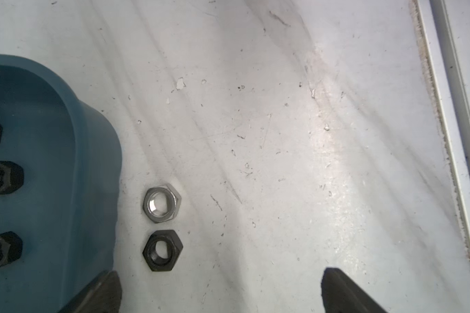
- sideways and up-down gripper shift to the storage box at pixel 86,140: 6 cm left, then 4 cm up
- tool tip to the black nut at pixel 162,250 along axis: 5 cm
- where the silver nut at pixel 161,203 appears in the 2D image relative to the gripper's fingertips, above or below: above
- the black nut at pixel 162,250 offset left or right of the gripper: 3 cm left
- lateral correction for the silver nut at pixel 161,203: 4 cm left
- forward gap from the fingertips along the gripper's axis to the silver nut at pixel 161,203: 7 cm
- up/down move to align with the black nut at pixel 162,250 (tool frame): 5 cm down
